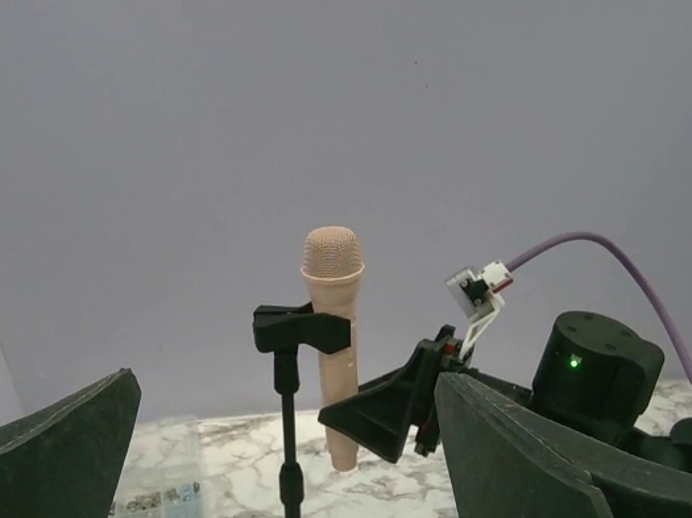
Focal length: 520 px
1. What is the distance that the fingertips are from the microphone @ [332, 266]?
9.5 inches
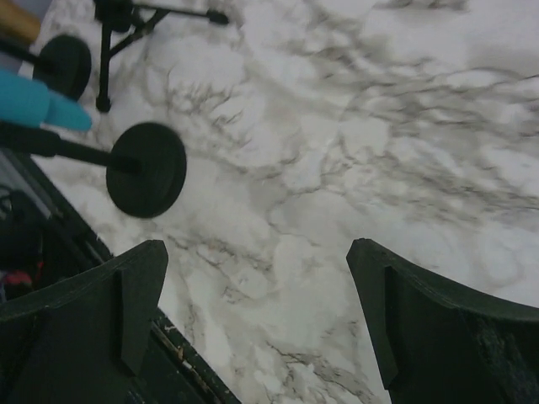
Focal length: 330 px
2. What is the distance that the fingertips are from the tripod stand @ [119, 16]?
12.8 inches
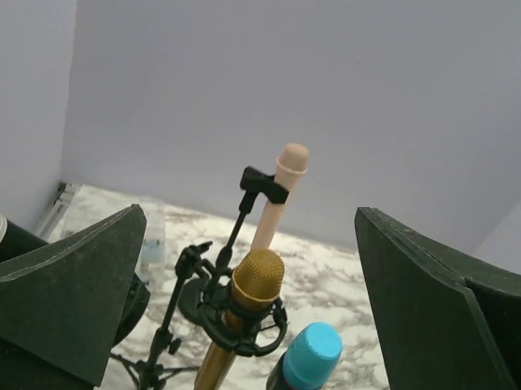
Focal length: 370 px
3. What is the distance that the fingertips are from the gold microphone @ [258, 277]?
8.0 inches
